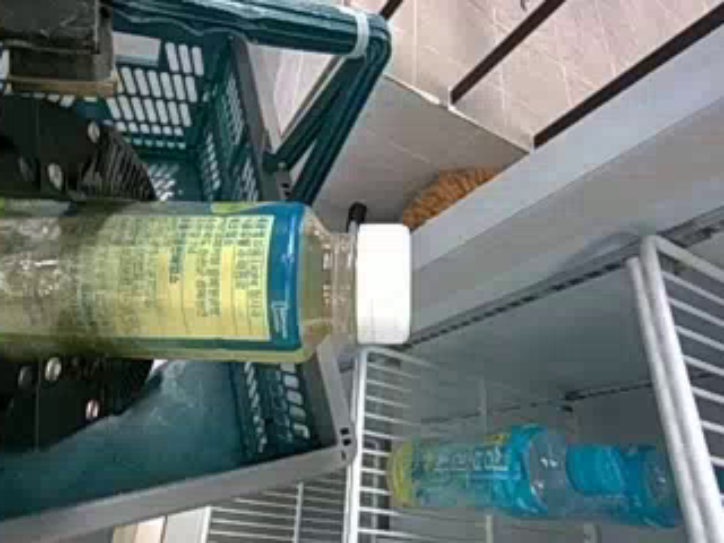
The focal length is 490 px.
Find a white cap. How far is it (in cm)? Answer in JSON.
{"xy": [385, 265], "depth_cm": 15.6}
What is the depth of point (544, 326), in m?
0.439
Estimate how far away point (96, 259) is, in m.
0.160
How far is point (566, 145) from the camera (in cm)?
27.8
